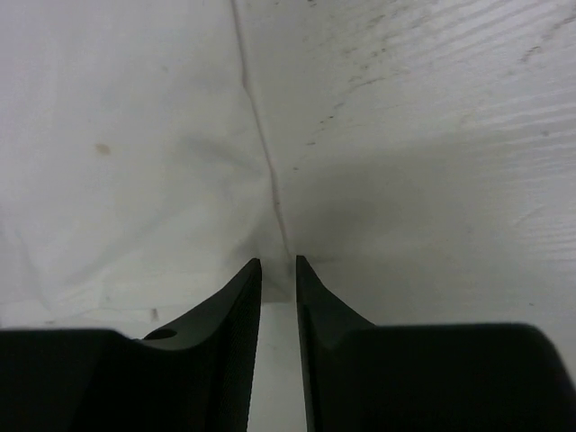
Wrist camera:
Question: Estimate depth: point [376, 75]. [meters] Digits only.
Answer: 0.119

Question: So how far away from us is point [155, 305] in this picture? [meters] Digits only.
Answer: 0.195

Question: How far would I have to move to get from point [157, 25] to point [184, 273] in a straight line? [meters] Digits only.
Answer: 0.113

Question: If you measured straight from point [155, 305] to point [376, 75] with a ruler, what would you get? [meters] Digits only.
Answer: 0.161

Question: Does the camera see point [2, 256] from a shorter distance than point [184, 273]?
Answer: No

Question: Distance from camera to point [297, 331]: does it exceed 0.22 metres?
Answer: No

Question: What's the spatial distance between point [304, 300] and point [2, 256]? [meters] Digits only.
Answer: 0.248

